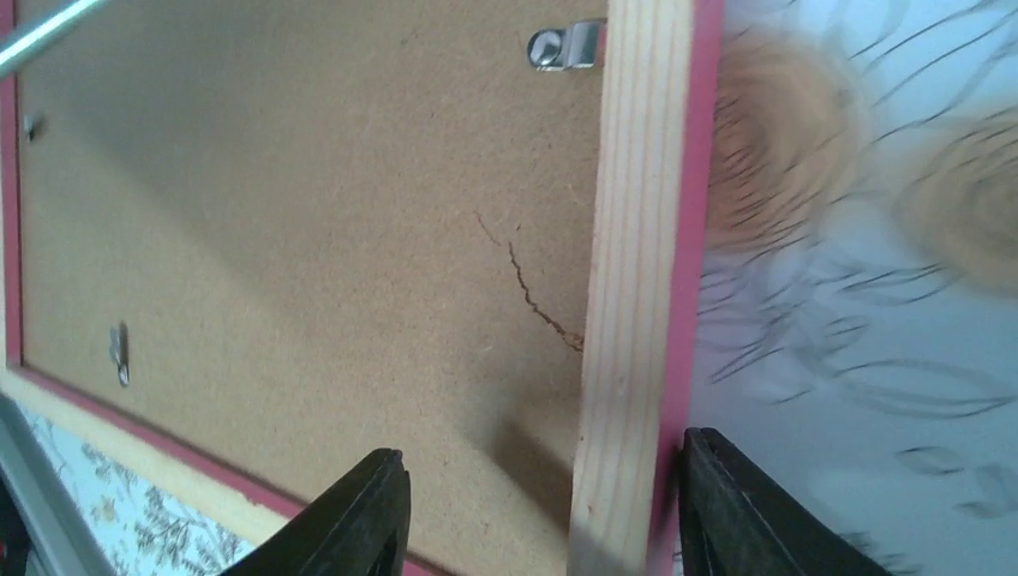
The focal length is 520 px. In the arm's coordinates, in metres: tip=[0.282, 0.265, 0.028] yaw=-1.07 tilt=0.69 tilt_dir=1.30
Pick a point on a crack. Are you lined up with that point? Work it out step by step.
Crack: at (570, 339)
Going straight down, the gripper lands at: (566, 450)
Offset right in the picture ≈ 0.002 m
Offset up in the picture ≈ 0.024 m
Picture right, in the arm's axes = (cos(yaw), sin(yaw)) = (cos(-1.07), sin(-1.07)) = (0.480, -0.877)
Picture up, in the arm's axes = (-sin(yaw), cos(yaw)) = (0.877, 0.480)
Move = offset right × picture right + offset up × picture up = 0.002 × (0.480, -0.877) + 0.024 × (0.877, 0.480) = (0.022, 0.010) m
Target = tip + move = (0.282, 0.265) + (0.022, 0.010) = (0.304, 0.275) m
Length of the move = √(0.022² + 0.010²) = 0.024 m
Lined up (within 0.02 m)? 0.024 ≥ 0.02, so no
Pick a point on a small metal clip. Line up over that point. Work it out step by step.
Small metal clip: at (118, 333)
Going straight down, the gripper lands at: (566, 450)
Offset right in the picture ≈ -0.217 m
Offset up in the picture ≈ 0.020 m
Picture right, in the arm's axes = (cos(yaw), sin(yaw)) = (cos(-1.07), sin(-1.07)) = (0.480, -0.877)
Picture up, in the arm's axes = (-sin(yaw), cos(yaw)) = (0.877, 0.480)
Move = offset right × picture right + offset up × picture up = -0.217 × (0.480, -0.877) + 0.020 × (0.877, 0.480) = (-0.087, 0.200) m
Target = tip + move = (0.282, 0.265) + (-0.087, 0.200) = (0.195, 0.465) m
Length of the move = √((-0.087)² + 0.200²) = 0.218 m
Lined up before moving (within 0.02 m)? 0.218 ≥ 0.02, so no
